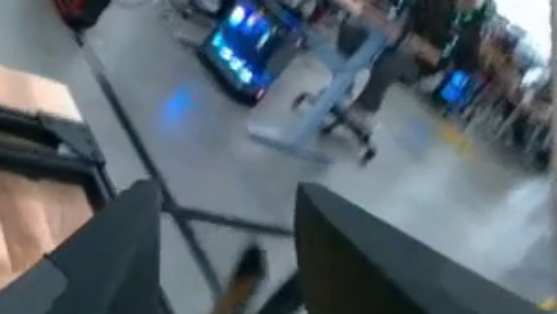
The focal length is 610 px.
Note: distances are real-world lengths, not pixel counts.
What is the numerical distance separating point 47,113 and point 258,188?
2.278 metres

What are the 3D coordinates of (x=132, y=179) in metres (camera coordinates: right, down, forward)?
(-0.529, 0.082, 2.174)

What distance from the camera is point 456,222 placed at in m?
4.378

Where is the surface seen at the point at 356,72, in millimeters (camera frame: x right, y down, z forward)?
(421, -480, 3529)

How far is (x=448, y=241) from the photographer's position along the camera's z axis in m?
3.958

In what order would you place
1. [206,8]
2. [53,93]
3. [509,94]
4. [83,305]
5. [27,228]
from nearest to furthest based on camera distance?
1. [83,305]
2. [27,228]
3. [53,93]
4. [206,8]
5. [509,94]

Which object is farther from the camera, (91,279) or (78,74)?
(78,74)

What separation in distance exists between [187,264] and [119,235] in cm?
195.5

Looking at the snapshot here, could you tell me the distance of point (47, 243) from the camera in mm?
469

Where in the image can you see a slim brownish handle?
[222, 311]

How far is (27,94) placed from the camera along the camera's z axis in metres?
0.627

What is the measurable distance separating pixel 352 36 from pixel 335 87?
0.300 metres

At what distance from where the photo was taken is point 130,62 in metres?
3.042

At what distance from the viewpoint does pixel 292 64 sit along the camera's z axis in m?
4.104

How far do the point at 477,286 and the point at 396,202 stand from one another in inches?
153.96

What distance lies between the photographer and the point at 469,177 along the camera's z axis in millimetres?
5508

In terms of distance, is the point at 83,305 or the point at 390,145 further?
the point at 390,145

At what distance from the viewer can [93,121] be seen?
7.624ft
